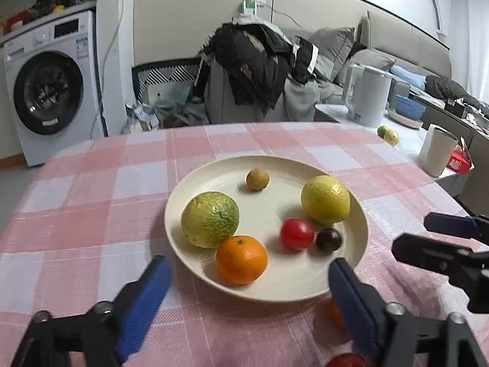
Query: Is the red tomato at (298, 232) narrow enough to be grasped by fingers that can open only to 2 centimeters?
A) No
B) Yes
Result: A
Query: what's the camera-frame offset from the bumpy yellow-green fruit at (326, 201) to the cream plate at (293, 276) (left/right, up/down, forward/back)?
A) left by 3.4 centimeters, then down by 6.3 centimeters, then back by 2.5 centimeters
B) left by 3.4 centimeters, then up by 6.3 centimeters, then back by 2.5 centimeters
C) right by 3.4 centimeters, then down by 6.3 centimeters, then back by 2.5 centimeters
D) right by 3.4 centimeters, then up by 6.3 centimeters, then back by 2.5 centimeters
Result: A
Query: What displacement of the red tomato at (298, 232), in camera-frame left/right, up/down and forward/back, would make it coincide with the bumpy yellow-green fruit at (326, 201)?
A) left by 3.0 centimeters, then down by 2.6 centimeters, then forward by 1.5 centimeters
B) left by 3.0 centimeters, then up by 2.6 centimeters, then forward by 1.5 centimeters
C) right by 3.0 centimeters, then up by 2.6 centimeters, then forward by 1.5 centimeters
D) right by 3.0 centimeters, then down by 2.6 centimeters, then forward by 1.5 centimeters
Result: C
